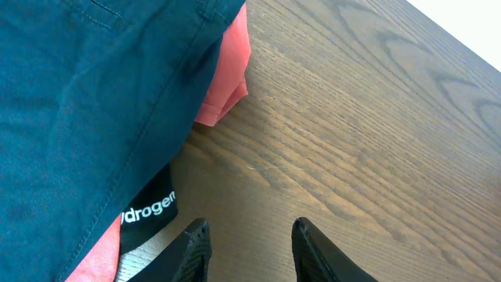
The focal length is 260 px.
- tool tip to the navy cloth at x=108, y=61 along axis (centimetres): 10.7
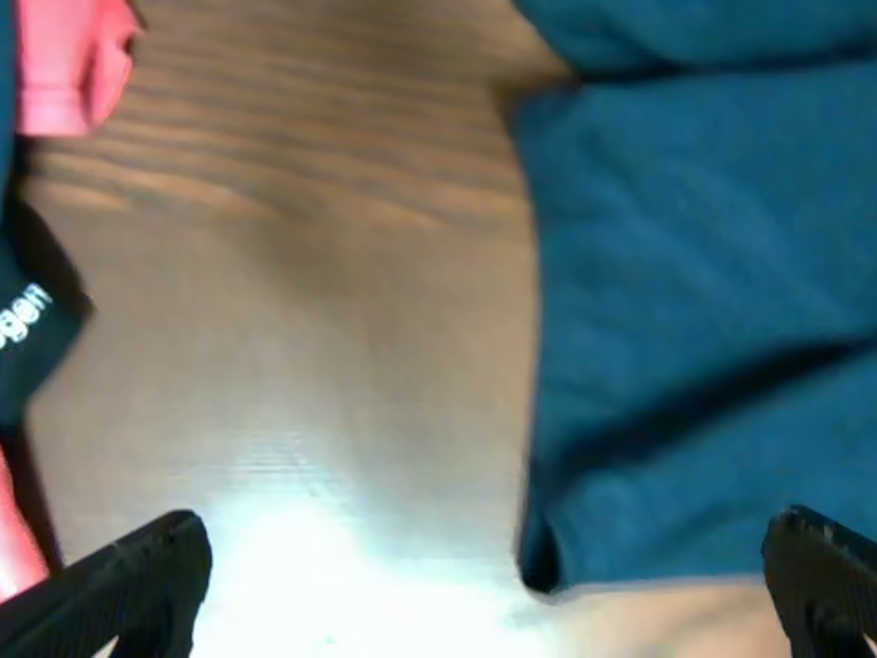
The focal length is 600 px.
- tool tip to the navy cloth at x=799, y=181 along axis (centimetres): 25.8
